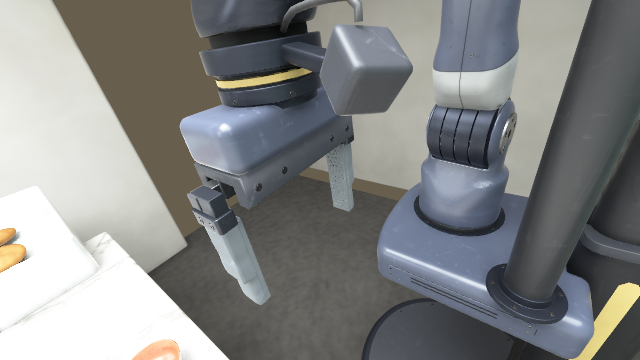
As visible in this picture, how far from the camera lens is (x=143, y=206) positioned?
1.651 m

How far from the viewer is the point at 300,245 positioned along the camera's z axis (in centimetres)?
179.0

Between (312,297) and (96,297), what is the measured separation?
3.294 ft

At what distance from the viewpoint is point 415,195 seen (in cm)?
58.0

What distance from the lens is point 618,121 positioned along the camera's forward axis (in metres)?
0.207

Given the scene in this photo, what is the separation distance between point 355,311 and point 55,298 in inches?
45.31

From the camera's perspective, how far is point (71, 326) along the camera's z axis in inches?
23.03

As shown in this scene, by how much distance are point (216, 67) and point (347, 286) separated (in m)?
1.495

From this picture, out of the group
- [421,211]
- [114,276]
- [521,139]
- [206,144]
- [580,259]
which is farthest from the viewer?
[521,139]

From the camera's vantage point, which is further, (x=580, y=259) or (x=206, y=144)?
(x=580, y=259)

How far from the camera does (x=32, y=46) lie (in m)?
1.157

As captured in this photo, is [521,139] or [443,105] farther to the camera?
[521,139]

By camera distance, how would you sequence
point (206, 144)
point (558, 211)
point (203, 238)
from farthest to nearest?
point (203, 238)
point (558, 211)
point (206, 144)

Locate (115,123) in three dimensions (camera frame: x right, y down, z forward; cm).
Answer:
(-116.0, -32.1, 145.0)

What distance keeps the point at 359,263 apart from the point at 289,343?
1.937 feet

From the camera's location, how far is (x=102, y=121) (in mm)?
1404

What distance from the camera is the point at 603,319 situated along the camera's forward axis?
0.376 meters

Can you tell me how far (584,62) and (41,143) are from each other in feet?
6.158

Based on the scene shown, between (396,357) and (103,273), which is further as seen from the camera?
(396,357)

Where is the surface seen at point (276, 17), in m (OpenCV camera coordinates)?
(-0.020, -0.075, 0.118)

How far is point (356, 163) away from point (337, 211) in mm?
534

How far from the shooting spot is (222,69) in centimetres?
12.8

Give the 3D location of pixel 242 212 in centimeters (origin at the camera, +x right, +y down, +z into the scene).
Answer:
(-68.1, 28.5, 224.5)
